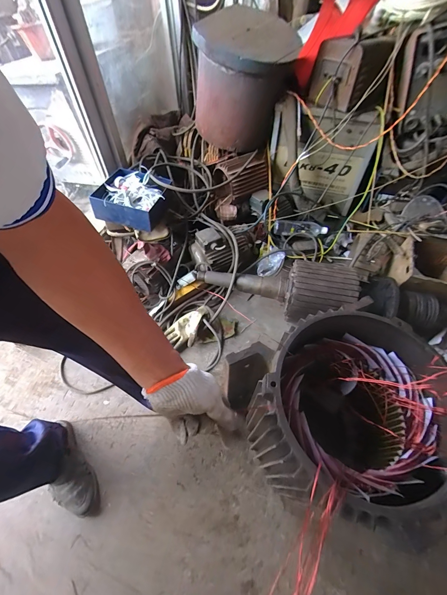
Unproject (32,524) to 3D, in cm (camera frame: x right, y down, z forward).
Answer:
(-50.9, 60.7, 72.8)

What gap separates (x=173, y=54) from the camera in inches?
56.30

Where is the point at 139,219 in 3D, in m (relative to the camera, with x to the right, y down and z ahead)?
(-0.307, -0.288, 1.004)

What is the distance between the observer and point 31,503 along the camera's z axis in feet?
2.45

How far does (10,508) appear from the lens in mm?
744

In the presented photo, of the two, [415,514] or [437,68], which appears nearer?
[415,514]

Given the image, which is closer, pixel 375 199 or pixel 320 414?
pixel 320 414

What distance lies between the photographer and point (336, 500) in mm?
412

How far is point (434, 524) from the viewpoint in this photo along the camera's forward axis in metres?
0.40

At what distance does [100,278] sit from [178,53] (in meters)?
1.65

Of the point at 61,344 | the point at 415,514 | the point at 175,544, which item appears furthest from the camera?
the point at 175,544

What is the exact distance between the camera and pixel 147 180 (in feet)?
3.70

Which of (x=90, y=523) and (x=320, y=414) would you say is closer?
(x=90, y=523)

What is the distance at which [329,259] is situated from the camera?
1279 mm

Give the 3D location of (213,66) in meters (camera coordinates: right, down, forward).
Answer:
(-0.036, -0.816, 0.964)

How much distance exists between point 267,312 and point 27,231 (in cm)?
94.1

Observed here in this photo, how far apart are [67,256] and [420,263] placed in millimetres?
1188

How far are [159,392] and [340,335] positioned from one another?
1.487 feet

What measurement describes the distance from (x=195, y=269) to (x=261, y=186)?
482mm

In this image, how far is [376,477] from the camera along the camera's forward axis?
49.4cm

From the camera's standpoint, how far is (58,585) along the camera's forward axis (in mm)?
665

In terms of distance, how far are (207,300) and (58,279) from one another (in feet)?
2.75

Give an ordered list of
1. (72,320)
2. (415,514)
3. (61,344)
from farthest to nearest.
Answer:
1. (61,344)
2. (415,514)
3. (72,320)
